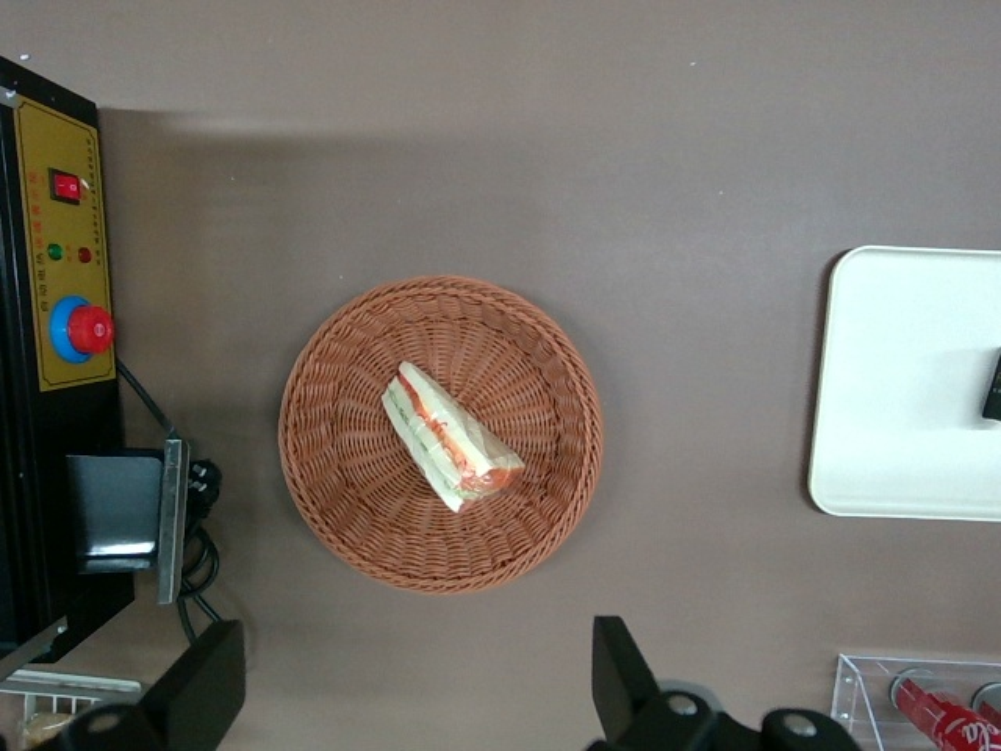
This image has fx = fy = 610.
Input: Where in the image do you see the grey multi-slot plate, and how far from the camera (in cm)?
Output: not found
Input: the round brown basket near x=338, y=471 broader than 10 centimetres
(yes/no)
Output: yes
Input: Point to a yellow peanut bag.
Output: no yellow peanut bag visible
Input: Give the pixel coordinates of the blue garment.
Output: not in view
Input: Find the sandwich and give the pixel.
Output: x=448, y=437
